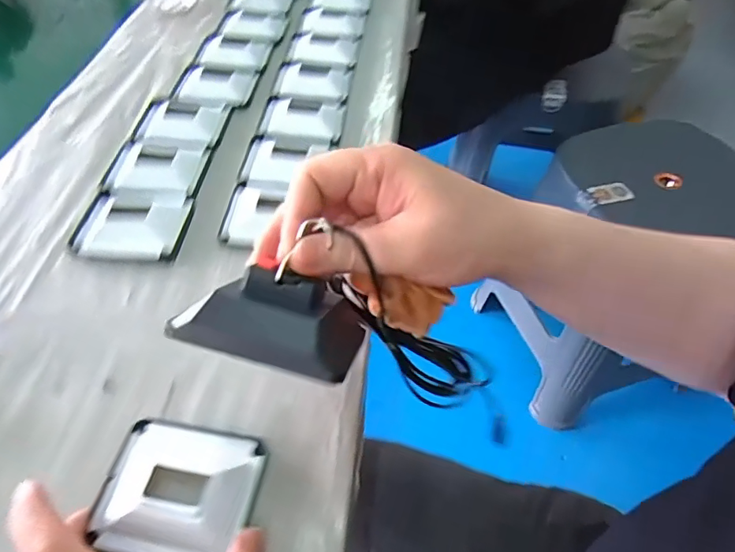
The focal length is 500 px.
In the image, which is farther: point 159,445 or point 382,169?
point 159,445

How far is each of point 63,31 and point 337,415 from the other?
0.692 m

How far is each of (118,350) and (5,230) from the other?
6.06 inches

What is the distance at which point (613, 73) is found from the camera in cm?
106.6

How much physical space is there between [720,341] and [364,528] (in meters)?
0.314

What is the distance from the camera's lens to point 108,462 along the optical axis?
10.83 inches

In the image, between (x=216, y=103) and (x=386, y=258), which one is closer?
(x=386, y=258)

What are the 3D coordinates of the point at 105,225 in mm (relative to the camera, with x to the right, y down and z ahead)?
(-196, -37, 371)

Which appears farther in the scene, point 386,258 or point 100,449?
point 100,449

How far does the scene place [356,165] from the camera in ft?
0.715

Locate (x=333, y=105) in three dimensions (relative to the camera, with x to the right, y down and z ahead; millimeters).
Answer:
(-35, -174, 505)

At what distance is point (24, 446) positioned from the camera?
0.282 metres

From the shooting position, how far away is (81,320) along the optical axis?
1.100ft

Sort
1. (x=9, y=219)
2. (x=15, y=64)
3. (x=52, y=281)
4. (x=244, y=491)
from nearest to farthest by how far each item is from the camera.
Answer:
1. (x=244, y=491)
2. (x=52, y=281)
3. (x=9, y=219)
4. (x=15, y=64)

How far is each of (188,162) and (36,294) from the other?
0.518ft

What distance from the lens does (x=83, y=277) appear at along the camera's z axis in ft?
1.159

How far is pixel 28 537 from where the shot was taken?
19.8 cm

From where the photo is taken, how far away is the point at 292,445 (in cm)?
28.8

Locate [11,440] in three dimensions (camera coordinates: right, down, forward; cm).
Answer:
(-20.4, 9.4, 28.4)

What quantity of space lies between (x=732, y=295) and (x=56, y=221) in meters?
0.459

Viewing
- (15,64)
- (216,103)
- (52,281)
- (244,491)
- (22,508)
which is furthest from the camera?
(15,64)

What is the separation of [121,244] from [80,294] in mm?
44

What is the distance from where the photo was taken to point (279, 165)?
1.393ft
